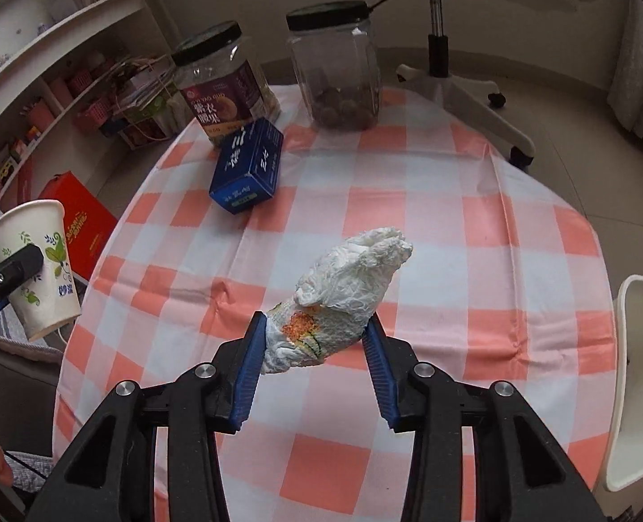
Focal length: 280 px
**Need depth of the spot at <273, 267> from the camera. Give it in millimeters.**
245 millimeters.

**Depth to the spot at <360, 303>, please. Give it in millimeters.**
99 millimeters.

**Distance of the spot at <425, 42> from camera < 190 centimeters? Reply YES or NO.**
YES.

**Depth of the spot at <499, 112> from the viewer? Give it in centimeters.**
66.9 centimeters.

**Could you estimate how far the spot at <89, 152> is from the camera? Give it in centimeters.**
90.5 centimeters.

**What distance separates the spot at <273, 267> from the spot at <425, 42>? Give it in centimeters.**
114.9 centimeters.

